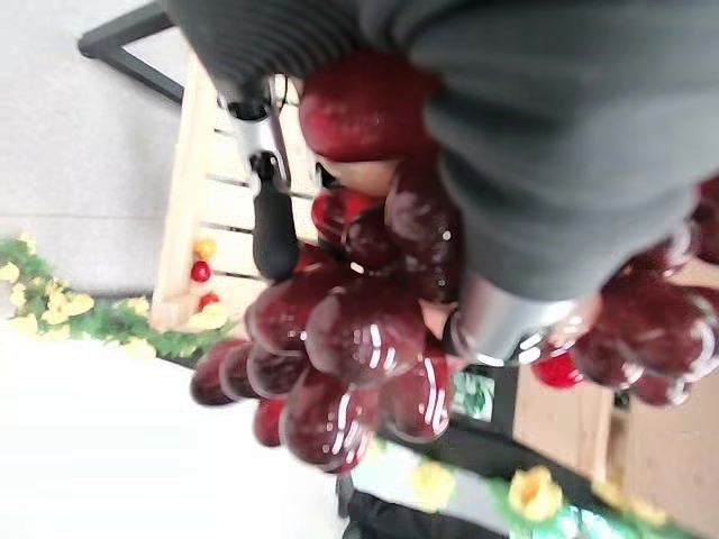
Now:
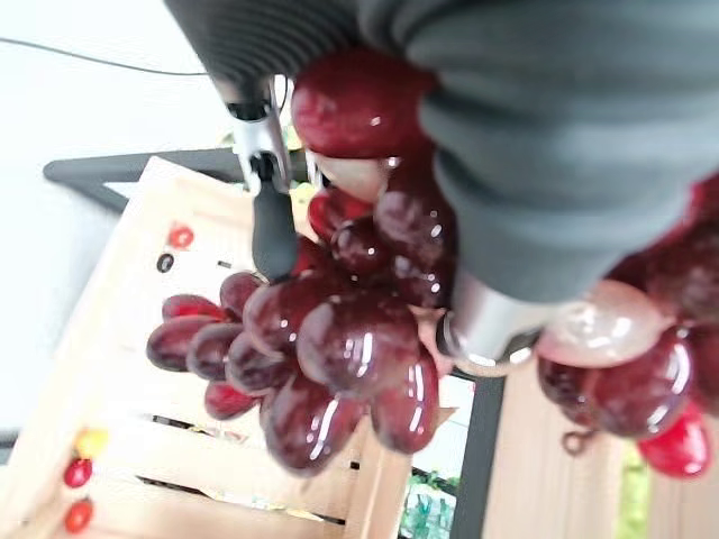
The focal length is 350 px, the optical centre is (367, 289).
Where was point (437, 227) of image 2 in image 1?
moved
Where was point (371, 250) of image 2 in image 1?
moved
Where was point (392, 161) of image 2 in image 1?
moved
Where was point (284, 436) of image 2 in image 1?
moved
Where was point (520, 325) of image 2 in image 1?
on the gripper
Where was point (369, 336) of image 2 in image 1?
moved
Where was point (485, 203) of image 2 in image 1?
on the gripper
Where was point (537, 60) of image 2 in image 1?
on the gripper
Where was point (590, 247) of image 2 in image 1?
on the gripper
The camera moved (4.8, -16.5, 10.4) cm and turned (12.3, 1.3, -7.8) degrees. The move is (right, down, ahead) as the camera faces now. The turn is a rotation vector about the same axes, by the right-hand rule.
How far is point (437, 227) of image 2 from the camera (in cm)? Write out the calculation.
Match in image 1: it moved, so can't triangulate
Depth by eye ≈ 6.9 cm
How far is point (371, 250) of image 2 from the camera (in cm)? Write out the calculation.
Match in image 1: it moved, so can't triangulate
Depth by eye ≈ 8.9 cm
